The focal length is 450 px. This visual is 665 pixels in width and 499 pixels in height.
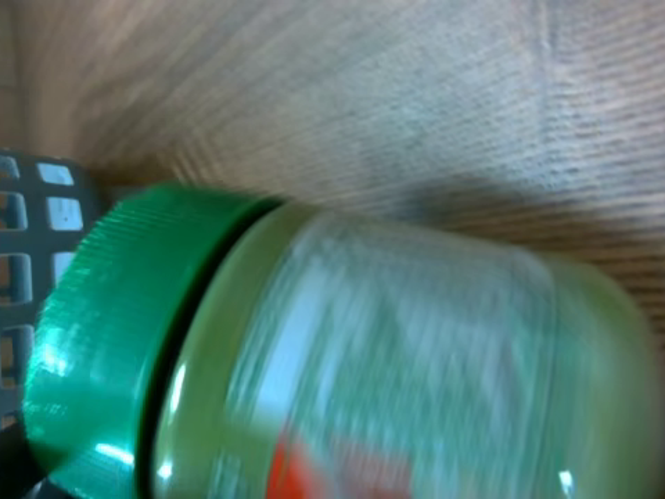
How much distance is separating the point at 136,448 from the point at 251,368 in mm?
21

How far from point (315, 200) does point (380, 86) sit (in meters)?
0.045

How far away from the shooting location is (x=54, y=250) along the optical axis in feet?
0.655

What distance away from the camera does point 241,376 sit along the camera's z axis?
63 millimetres

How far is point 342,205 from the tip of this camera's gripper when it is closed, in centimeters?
7.5

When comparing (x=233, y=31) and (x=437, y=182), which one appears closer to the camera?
(x=437, y=182)

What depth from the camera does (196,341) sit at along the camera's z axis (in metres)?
0.065

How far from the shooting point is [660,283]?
0.288 feet

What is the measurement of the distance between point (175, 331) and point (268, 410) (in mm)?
19

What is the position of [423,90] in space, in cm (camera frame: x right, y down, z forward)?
(2.6, -4.5, 12.7)

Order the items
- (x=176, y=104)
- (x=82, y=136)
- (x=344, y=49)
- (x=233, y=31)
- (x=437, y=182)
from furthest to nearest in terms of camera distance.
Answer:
1. (x=82, y=136)
2. (x=176, y=104)
3. (x=233, y=31)
4. (x=344, y=49)
5. (x=437, y=182)

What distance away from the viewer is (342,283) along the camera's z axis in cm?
6.8

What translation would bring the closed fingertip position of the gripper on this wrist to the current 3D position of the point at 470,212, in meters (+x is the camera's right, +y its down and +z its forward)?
(0.037, -0.044, 0.023)

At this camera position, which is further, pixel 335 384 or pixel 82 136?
pixel 82 136

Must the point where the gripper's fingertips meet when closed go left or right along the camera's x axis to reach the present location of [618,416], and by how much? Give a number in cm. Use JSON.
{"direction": "right", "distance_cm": 3.9}

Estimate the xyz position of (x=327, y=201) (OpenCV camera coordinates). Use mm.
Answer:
(-2, -17, 158)

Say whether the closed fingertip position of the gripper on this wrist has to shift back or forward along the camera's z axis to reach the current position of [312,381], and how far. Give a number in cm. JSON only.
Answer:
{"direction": "back", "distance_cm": 3.3}

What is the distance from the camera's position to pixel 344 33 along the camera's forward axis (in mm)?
148

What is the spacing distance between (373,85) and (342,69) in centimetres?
1.6

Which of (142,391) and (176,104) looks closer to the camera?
(142,391)

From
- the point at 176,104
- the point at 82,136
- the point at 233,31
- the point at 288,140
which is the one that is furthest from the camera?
the point at 82,136

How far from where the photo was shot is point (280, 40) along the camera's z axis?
17.2 cm

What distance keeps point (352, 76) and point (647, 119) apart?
86mm

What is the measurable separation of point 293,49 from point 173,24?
0.109 metres

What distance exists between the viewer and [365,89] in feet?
0.466

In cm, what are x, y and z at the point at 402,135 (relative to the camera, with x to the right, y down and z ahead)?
(2.1, -3.4, 13.3)

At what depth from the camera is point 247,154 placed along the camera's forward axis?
193mm
